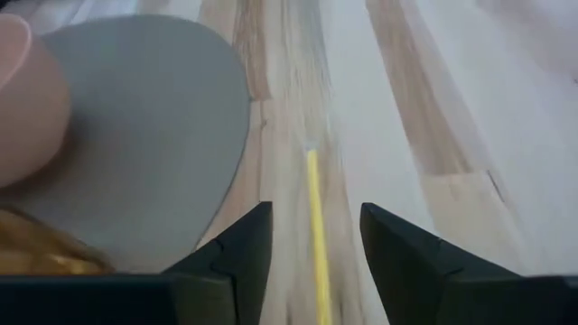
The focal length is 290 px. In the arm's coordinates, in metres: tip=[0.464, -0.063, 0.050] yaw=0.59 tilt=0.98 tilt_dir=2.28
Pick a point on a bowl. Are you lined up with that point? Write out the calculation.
Bowl: at (34, 98)
Spot straight below the gripper: (330, 260)
Gap right in the image ≈ -0.181 m
Gap up in the image ≈ 0.096 m
Image right, in the arm's axes = (cos(yaw), sin(yaw)) = (cos(0.59), sin(0.59)) = (0.831, 0.556)
Image up, in the arm's axes = (-sin(yaw), cos(yaw)) = (-0.556, 0.831)
Move = gap right × image right + gap up × image up = -0.181 × (0.831, 0.556) + 0.096 × (-0.556, 0.831) = (-0.204, -0.021) m
Goal = tip + move = (0.464, -0.063) + (-0.204, -0.021) = (0.260, -0.084) m
Length of the move = √((-0.204)² + (-0.021)²) = 0.205 m
Lined up (within 0.02 m)? 0.205 ≥ 0.02, so no
